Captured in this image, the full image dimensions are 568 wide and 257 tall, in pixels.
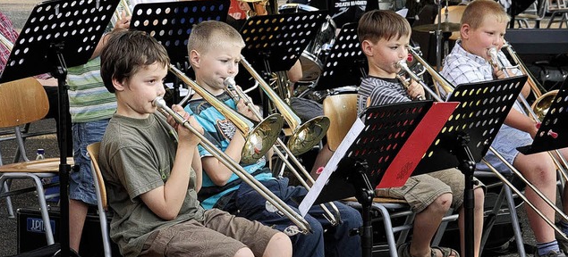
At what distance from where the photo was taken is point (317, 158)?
4535 mm

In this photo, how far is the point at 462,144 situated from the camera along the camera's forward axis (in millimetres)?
3545

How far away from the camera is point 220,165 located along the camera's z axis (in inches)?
141

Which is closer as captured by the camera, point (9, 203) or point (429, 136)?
point (429, 136)

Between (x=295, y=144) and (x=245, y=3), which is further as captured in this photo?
(x=245, y=3)

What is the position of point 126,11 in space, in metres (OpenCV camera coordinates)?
(-0.77, -0.58, 4.51)

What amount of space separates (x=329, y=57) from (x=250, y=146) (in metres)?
1.48

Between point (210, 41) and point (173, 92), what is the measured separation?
102cm

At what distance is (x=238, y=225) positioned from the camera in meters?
3.42

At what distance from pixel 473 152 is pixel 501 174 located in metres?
0.78

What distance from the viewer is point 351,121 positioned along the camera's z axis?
4.30m

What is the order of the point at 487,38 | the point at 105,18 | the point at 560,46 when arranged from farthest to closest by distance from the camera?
the point at 560,46, the point at 487,38, the point at 105,18

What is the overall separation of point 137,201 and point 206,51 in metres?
0.85

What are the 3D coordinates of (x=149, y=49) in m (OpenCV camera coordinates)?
(-0.48, -0.29, 3.33)

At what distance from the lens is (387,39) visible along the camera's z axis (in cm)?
434

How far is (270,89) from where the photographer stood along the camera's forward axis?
3.85 m

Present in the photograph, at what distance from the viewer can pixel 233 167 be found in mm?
3272

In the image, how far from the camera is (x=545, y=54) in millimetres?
7460

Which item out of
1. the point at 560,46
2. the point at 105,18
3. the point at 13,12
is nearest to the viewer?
the point at 105,18

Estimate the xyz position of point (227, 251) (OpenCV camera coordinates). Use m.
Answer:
(-0.19, 0.42, 3.15)

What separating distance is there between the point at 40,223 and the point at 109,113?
63 centimetres

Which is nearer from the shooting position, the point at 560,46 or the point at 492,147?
the point at 492,147

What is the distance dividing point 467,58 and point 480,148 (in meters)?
1.13
